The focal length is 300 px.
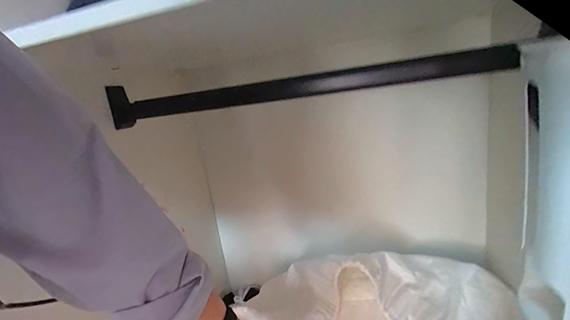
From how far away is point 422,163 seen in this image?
631 millimetres

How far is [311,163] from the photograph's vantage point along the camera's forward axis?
837mm

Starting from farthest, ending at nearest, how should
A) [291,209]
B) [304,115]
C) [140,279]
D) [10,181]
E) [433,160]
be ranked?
[291,209] > [304,115] > [433,160] > [140,279] > [10,181]

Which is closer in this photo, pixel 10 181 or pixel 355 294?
pixel 10 181

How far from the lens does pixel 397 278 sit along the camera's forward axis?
1.903 ft

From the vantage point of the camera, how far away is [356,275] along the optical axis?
61.7 cm

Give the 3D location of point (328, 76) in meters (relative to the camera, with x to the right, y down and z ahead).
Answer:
(0.062, -0.119, 0.431)

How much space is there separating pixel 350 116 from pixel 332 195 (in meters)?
0.285

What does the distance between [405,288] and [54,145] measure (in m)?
0.587

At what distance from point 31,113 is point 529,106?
39.9 cm

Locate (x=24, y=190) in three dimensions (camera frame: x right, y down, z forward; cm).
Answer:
(-17.5, 2.0, 20.2)

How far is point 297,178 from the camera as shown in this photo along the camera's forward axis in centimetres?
88.7

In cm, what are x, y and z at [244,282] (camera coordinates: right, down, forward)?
(-12.6, 38.1, 93.8)

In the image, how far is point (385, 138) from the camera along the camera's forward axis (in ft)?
2.050

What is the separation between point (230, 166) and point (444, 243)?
628mm

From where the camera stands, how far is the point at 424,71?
1.392 feet

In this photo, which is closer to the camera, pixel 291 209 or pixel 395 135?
pixel 395 135

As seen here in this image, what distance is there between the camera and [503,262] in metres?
0.658

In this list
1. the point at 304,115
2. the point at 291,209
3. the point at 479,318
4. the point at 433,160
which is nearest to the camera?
the point at 479,318

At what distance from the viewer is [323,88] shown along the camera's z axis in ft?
1.457

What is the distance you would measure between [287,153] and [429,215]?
39.8cm

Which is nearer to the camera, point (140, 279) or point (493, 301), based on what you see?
point (140, 279)

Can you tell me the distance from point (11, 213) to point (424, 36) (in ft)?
1.222
